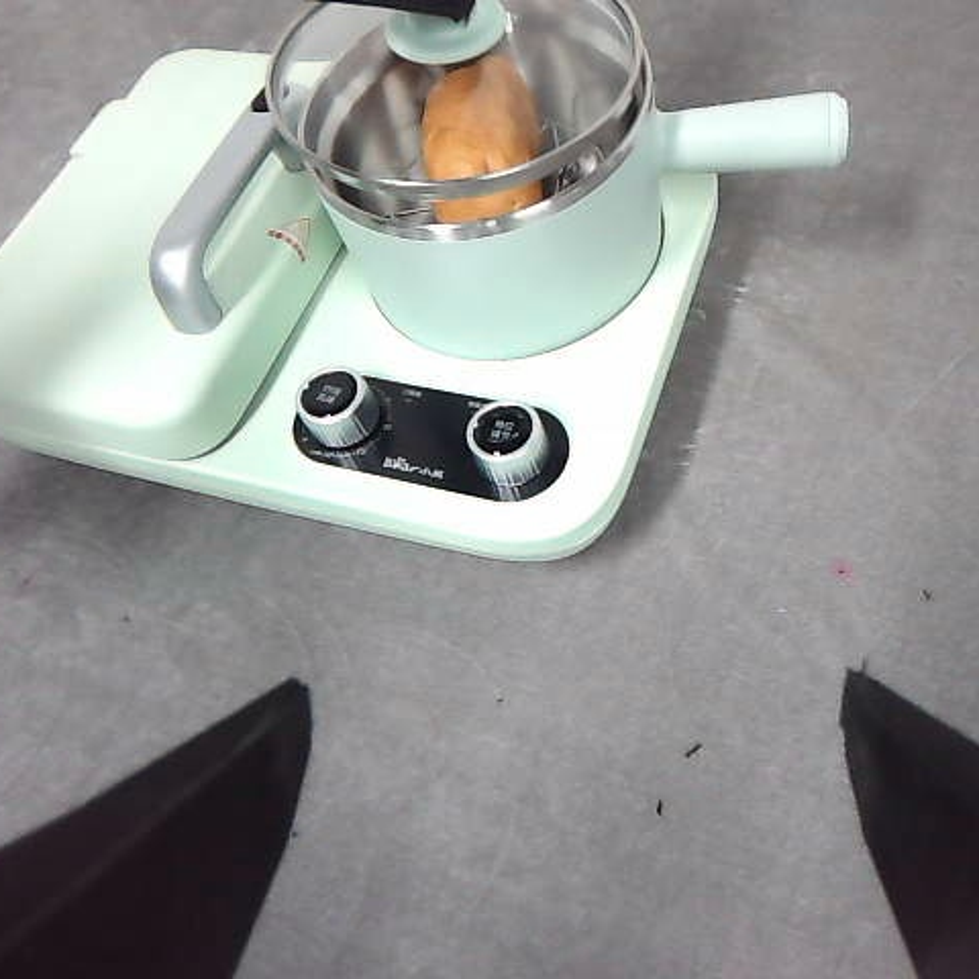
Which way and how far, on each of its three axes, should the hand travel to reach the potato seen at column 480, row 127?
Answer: left by 40mm, up by 73mm, forward by 312mm
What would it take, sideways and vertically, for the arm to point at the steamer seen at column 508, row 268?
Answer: left by 28mm, up by 18mm
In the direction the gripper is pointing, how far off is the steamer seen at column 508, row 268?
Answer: around 289mm
